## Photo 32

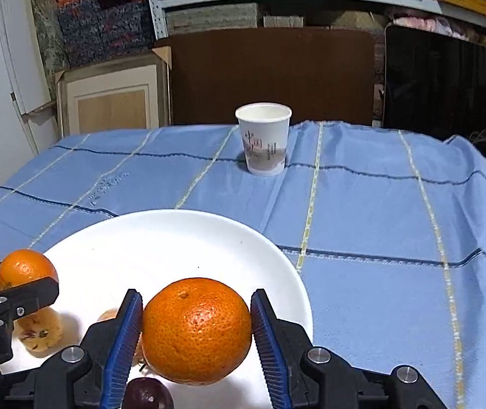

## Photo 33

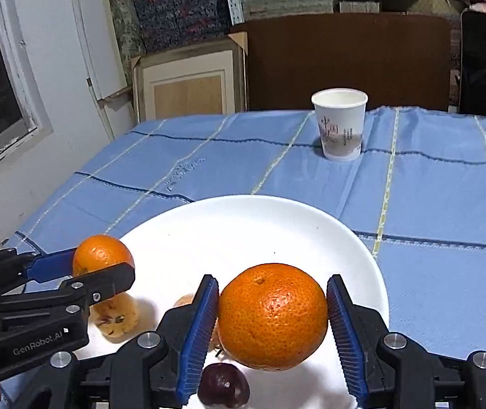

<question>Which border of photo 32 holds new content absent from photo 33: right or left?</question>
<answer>Right</answer>
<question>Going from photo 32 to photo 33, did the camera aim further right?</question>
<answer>No</answer>
